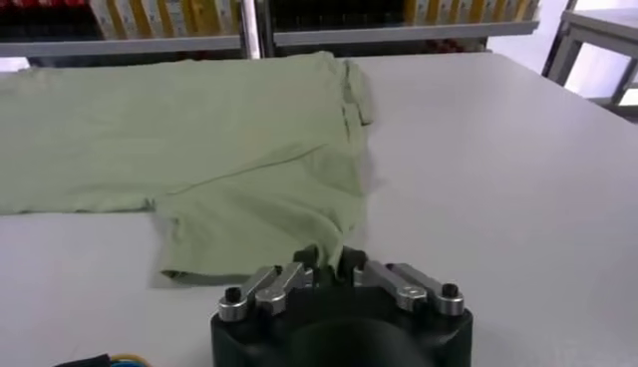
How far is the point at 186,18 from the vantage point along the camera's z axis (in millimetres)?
1011

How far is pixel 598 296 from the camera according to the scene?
24.8cm

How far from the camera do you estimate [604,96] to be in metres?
2.029

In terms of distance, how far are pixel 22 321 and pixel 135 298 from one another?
78mm

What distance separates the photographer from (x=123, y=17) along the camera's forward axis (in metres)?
0.992

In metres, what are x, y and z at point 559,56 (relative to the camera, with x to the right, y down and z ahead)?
(0.750, -0.406, 1.022)

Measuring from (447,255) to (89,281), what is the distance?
0.981 ft

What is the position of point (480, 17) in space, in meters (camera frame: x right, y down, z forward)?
(0.526, -0.555, 1.074)

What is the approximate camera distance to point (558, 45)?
1041 mm

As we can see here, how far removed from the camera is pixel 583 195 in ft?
1.093

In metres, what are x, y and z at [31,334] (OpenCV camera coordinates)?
(-0.210, 0.108, 0.235)

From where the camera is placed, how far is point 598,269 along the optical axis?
10.50 inches

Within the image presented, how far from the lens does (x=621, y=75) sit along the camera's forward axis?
1937 millimetres

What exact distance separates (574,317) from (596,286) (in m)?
0.041

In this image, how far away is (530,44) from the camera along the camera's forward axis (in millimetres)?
1667
